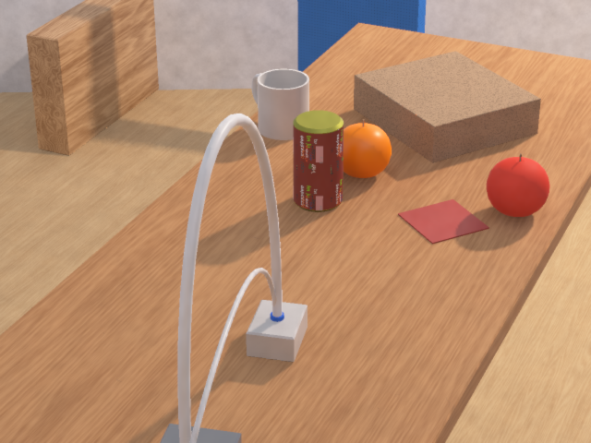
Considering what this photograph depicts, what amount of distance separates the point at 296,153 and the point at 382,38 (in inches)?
24.73

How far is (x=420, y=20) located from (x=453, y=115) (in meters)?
1.713

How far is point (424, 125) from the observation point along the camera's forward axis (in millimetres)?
1894

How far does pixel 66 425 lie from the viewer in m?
1.386

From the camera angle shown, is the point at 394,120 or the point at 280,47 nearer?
the point at 394,120

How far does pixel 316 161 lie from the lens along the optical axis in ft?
5.698

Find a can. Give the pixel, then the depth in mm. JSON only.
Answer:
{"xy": [318, 161], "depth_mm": 1737}

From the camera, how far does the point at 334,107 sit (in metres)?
2.067

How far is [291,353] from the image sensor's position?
1474mm

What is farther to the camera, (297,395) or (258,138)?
(297,395)

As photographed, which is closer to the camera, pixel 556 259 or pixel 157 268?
pixel 157 268

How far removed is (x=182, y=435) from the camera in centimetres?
115.6

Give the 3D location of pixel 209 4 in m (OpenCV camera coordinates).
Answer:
(-0.270, -0.680, 4.187)

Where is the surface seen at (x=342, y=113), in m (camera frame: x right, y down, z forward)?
(0.071, -0.166, 2.049)

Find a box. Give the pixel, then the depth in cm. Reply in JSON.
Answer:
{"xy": [446, 105], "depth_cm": 193.3}

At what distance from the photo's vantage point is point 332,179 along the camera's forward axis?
175.7 cm

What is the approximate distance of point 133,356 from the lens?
1493 millimetres

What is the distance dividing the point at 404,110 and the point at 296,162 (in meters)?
0.249

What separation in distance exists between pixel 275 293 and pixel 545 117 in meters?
0.728
